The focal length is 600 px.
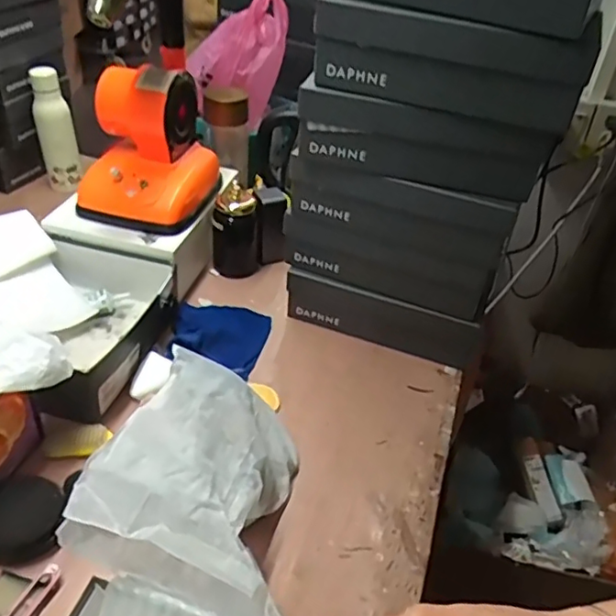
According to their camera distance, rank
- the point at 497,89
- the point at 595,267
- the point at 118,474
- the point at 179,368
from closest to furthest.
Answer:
1. the point at 118,474
2. the point at 497,89
3. the point at 179,368
4. the point at 595,267

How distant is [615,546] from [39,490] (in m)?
0.901

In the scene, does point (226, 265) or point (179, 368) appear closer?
point (179, 368)

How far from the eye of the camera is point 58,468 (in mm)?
724

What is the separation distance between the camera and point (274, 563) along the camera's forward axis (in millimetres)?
663

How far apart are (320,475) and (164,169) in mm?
515

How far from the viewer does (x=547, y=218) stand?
42.45 inches

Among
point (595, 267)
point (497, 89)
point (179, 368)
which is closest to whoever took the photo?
point (497, 89)

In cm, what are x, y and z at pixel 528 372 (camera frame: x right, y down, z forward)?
(47.4, 13.9, 129.4)

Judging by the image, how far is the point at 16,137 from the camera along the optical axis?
1103 millimetres

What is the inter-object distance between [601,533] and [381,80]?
0.845 m

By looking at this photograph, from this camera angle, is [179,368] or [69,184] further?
[69,184]

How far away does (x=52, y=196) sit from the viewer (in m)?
1.245

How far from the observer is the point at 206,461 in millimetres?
602

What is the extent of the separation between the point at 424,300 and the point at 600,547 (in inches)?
21.78

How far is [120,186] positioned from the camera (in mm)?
920

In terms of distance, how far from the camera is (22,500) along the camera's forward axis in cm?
65.6

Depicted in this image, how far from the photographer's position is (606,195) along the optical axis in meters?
1.043

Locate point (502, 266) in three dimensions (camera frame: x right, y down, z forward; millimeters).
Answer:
(369, -79, 1141)

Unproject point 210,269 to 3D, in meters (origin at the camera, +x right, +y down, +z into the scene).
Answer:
(-0.168, -0.067, 1.035)

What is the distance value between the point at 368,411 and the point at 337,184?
0.308 m

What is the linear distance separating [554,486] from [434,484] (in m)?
0.598
